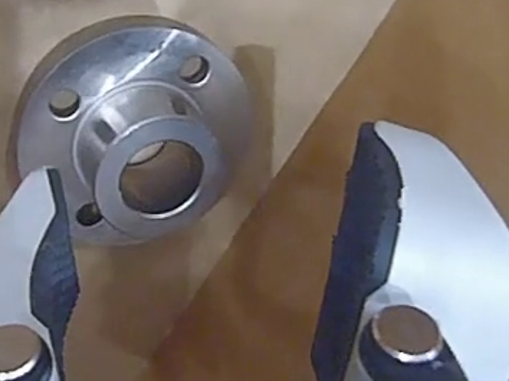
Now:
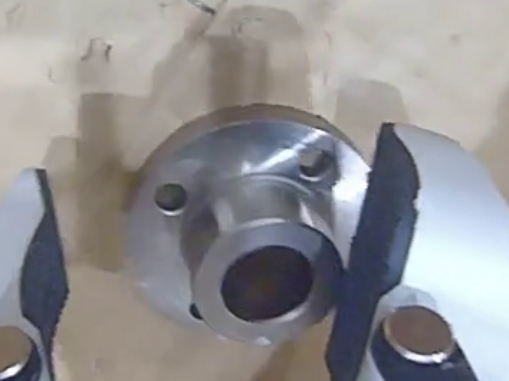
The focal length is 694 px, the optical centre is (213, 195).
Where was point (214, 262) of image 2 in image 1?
moved
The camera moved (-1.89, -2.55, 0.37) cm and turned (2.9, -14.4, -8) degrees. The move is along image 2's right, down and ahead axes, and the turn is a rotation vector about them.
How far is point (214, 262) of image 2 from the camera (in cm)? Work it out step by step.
In image 1: it moved, so can't triangulate
Depth ~ 13.3 cm
